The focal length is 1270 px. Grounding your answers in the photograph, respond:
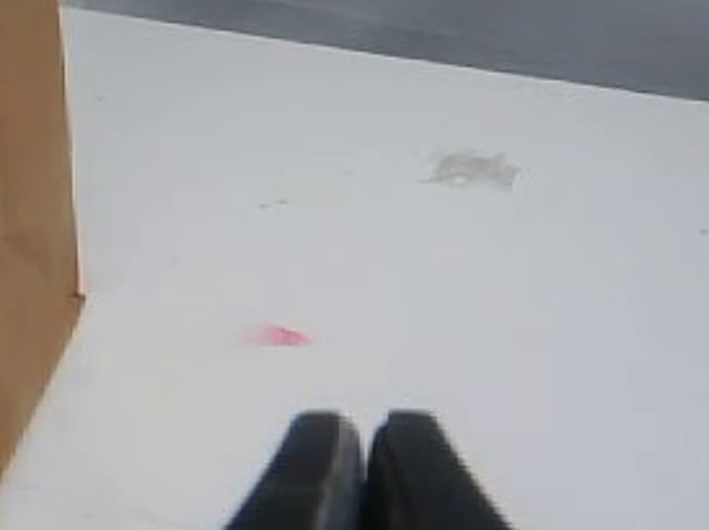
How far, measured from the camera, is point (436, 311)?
0.510 m

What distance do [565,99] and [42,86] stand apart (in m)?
0.334

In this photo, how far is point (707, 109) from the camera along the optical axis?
68.1 centimetres

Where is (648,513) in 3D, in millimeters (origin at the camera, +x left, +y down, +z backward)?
(-94, 79, -414)

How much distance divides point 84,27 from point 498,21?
0.886ft

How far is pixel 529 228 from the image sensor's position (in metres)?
0.567

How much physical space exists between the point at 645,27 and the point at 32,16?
1.565 feet

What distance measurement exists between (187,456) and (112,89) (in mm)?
311

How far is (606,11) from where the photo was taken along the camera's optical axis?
0.803 metres

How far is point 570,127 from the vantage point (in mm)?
659

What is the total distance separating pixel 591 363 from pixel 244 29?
52.4 cm

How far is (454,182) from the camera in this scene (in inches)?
23.77

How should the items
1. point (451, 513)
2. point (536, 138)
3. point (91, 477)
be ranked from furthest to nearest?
point (536, 138) → point (91, 477) → point (451, 513)

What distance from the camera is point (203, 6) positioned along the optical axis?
935 mm

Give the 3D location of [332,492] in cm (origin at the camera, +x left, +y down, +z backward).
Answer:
(0.2, 1.8, -9.9)

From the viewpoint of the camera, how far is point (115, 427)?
443 millimetres

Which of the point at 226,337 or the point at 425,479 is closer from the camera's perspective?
the point at 425,479

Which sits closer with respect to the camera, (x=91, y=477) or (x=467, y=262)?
(x=91, y=477)

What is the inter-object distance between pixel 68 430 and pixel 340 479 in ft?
1.169

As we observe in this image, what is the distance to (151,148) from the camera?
0.629m

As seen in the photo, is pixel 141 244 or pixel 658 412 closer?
pixel 658 412

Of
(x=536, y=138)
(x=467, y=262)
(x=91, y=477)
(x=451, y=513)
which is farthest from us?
(x=536, y=138)

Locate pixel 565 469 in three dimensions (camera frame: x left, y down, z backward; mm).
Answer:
(-70, 68, -430)
